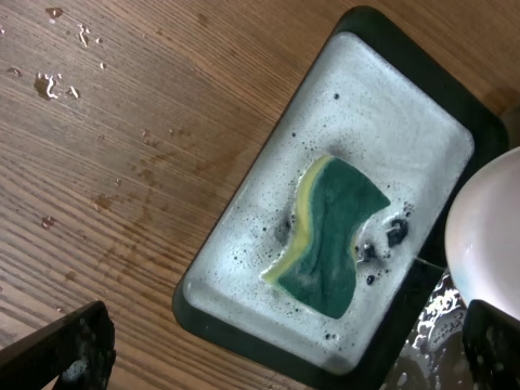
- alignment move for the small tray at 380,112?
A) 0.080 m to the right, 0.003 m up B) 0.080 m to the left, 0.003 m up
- A
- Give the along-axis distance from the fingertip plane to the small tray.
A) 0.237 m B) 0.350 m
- A
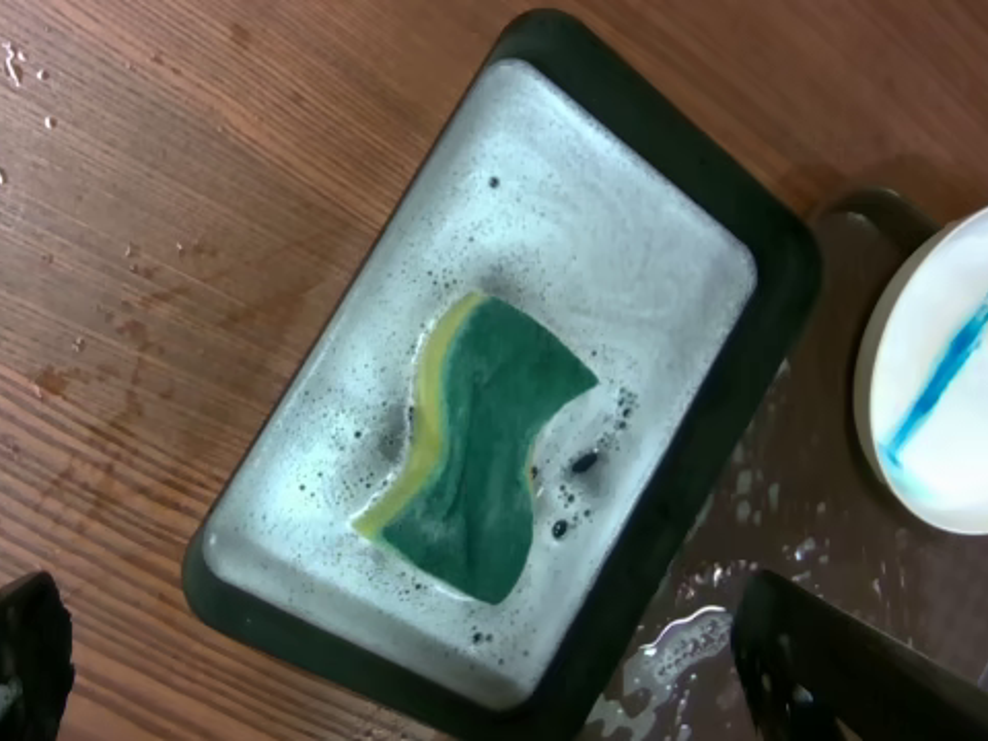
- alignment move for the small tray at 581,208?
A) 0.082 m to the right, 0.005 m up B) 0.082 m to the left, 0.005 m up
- A
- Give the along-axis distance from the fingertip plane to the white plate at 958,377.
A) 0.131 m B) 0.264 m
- B
